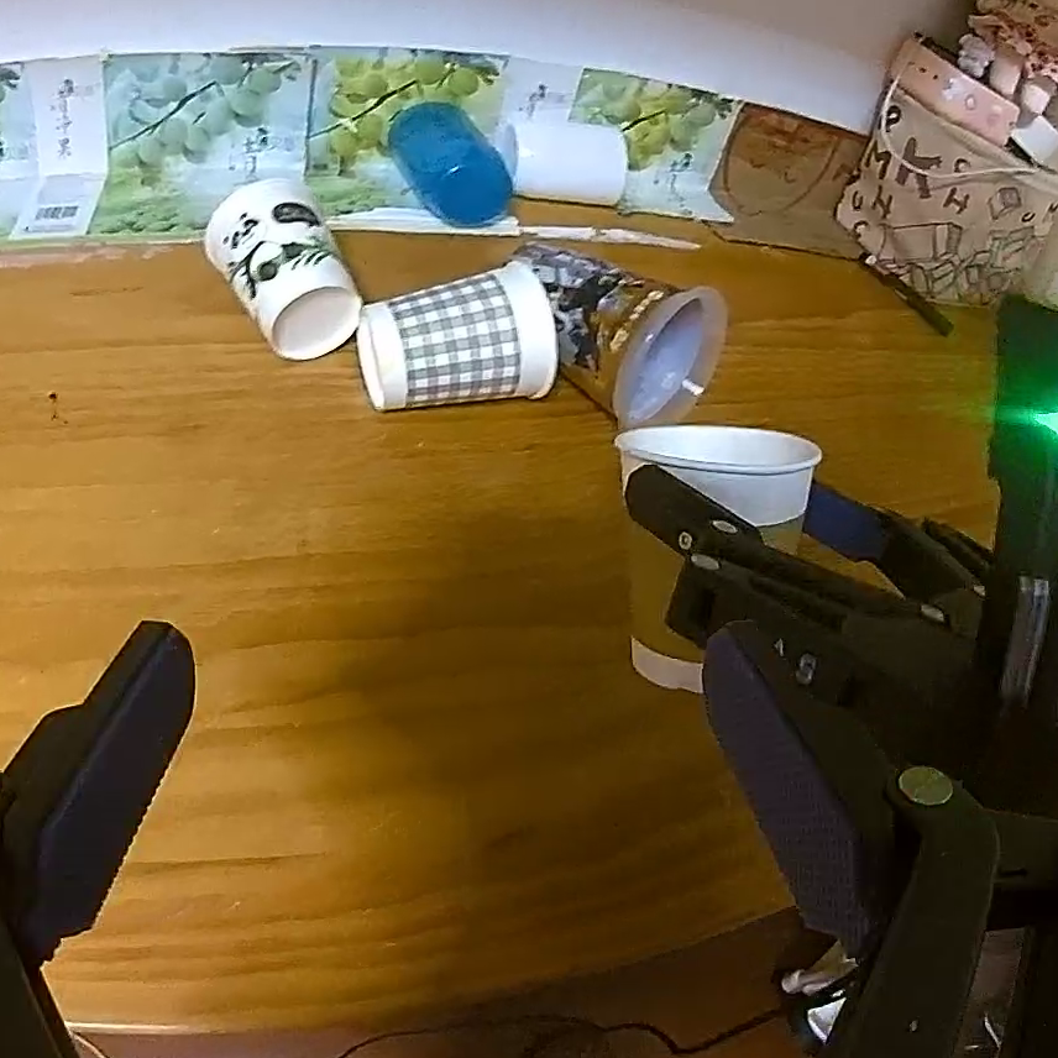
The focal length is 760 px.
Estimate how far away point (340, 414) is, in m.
0.39
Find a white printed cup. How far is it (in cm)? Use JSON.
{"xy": [464, 341], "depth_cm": 36.3}
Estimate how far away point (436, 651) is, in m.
0.30
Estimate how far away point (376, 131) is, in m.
0.57
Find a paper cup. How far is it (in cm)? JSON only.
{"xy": [271, 246], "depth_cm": 38.5}
